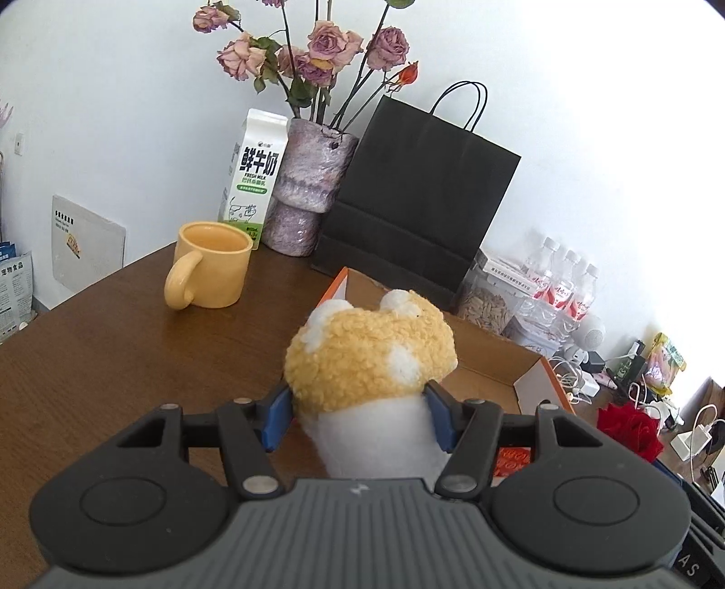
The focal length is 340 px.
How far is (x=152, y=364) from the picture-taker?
0.27 m

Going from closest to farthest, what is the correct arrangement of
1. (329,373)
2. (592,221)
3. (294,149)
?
1. (329,373)
2. (294,149)
3. (592,221)

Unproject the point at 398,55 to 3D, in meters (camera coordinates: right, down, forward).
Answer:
(0.053, -0.344, 0.379)

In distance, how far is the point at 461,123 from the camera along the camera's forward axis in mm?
552

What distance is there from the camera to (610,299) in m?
0.64

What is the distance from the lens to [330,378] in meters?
0.12

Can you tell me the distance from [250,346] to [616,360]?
2.762 feet

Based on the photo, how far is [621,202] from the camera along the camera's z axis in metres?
0.55

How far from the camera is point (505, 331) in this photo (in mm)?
615

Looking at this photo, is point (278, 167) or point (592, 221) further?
point (592, 221)

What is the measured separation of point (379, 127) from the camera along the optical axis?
0.49m

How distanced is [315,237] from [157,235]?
452 millimetres

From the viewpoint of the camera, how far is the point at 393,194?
1.746 ft

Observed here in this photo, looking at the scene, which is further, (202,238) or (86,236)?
(86,236)

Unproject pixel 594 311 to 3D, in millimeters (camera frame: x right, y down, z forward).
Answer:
(549, 22, 657)

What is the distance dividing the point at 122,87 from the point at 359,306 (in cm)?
85.1

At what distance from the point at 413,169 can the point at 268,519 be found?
1.765 feet

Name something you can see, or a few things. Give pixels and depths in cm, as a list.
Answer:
- open cardboard box [493, 363]: 47.0 cm
- yellow mug [211, 267]: 34.8 cm
- black paper bag [416, 195]: 52.7 cm
- brown table [114, 363]: 24.8 cm
- milk carton [254, 181]: 49.6 cm
- plush toy [369, 357]: 12.8 cm
